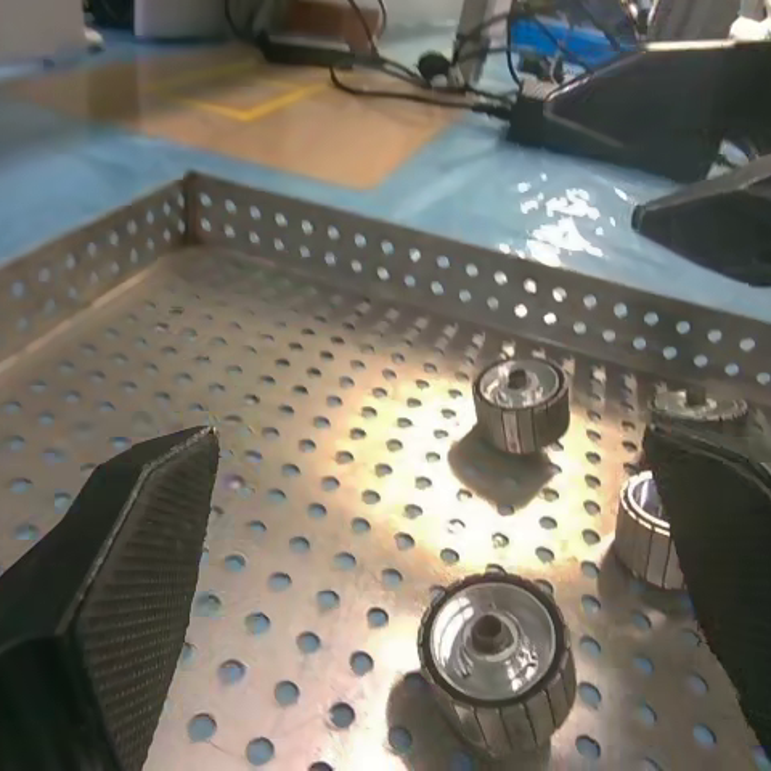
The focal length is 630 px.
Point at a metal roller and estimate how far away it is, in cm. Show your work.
Pixel: (497, 659)
Edge pixels: (429, 680), (569, 649)
Size in the image = sqrt((569 - 429)^2 + (680 - 649)^2) = 143 px
True size ≈ 3.3 cm
Depth = focal length * true size / size in the image = 630 * 3.3 / 143 = 14.5 cm
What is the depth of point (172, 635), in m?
0.081
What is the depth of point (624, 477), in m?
0.243
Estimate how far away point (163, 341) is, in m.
0.269
